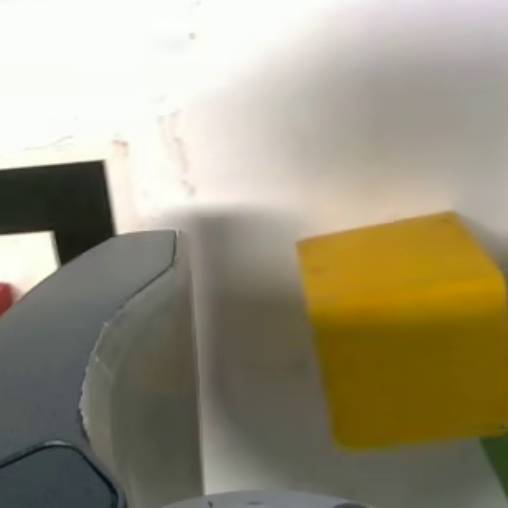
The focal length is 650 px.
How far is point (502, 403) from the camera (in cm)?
14.0
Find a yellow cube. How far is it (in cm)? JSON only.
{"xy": [406, 296], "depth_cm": 13.3}
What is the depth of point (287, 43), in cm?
15.0
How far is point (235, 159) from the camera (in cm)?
16.4
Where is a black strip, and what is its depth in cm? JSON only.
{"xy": [61, 198], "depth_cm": 17.3}
